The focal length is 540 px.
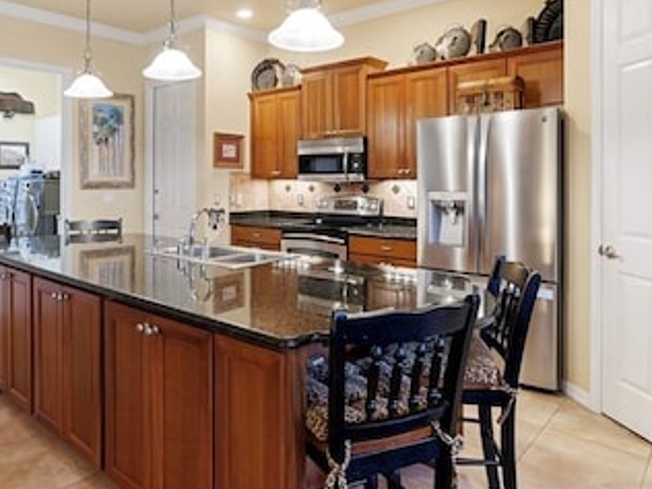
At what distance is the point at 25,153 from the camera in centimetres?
730

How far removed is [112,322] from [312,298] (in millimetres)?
772

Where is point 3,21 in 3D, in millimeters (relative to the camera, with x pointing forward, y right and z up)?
(4464, -2964, 2039)

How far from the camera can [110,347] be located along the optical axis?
2.05 metres

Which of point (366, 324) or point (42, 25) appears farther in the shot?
point (42, 25)

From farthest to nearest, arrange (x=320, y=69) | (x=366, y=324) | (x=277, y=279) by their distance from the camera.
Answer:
1. (x=320, y=69)
2. (x=277, y=279)
3. (x=366, y=324)

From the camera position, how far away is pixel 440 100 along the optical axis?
4.36 m

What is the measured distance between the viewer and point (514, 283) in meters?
2.20

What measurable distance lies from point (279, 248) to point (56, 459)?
296 centimetres

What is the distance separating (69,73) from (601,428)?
512 cm

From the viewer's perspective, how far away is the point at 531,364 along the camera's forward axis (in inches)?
140

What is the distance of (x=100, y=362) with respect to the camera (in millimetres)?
2112

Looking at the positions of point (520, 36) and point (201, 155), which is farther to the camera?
point (201, 155)

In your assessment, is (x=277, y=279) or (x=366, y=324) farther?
(x=277, y=279)

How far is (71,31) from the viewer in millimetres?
4964

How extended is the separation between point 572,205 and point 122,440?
2.72 metres

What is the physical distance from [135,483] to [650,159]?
274 centimetres

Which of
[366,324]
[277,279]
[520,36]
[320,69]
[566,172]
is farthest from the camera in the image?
[320,69]

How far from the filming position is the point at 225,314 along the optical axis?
1674 mm

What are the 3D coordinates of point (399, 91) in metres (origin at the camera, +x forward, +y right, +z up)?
(4.60, 0.59, 1.31)

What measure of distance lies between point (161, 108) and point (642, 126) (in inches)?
176

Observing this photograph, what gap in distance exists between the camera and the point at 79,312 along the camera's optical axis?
7.23ft

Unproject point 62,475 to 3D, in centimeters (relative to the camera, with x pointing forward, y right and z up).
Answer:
(238, -116, -100)
